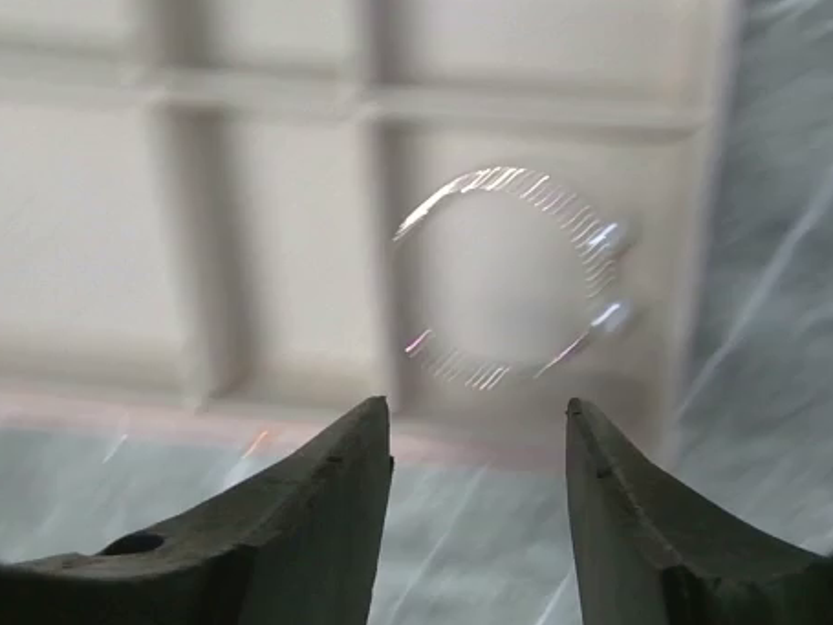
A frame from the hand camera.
The lateral offset of the pearl @ <616, 317> from the gripper fingertips is 0.037 metres right.
To be level with the pearl @ <616, 317>, the gripper must still advance 0.051 metres.
